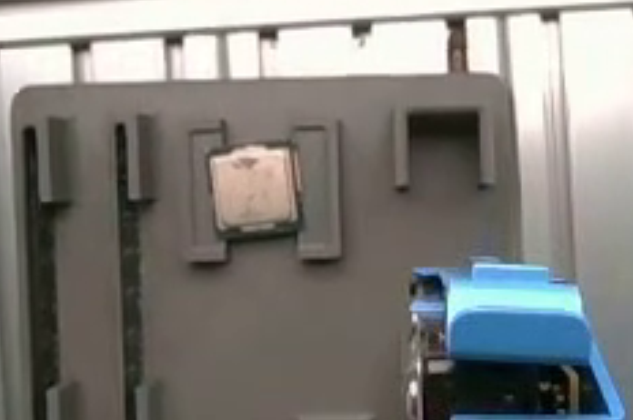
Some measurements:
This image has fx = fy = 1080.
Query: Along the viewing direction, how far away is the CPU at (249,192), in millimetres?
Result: approximately 438 mm
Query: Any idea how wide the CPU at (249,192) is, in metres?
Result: approximately 0.034 m
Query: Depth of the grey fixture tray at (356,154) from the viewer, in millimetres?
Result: approximately 450 mm
